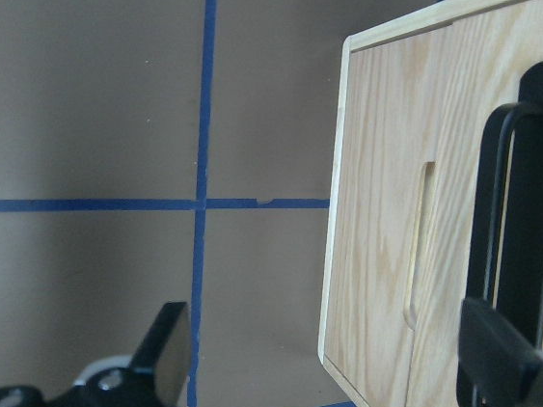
By how much, and which way, is the handle at pixel <519, 235> off to the side of the gripper? 0.103 meters to the right, more or less.
What is the depth value of the handle at pixel <519, 235>? Estimated at 0.230 meters.
Is the handle at pixel <519, 235> higher or lower than the gripper's aim point in the wrist camera, and by what distance? Target offset 0.007 meters up.
